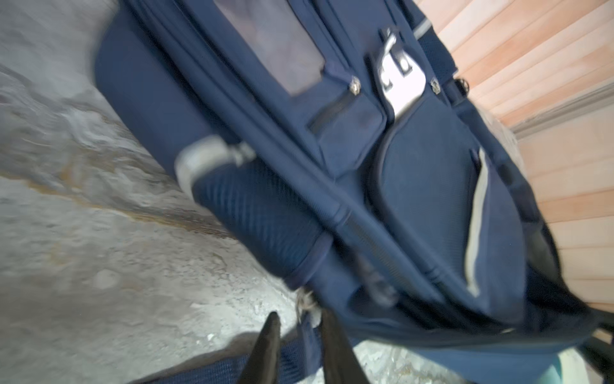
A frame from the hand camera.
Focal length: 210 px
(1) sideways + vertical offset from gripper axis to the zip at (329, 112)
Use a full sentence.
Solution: The in-plane displacement from the gripper axis to the zip at (329, 112) amounts to 0.8 in to the right and 2.8 in up.
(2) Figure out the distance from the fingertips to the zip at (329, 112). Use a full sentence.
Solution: From the end effector fingertips to the zip at (329, 112) it is 4.4 in.
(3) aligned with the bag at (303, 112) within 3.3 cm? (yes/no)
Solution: no
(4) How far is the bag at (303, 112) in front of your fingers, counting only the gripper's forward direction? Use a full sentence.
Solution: For the fingertips to be even with the bag at (303, 112), the arm must advance 2.8 in.
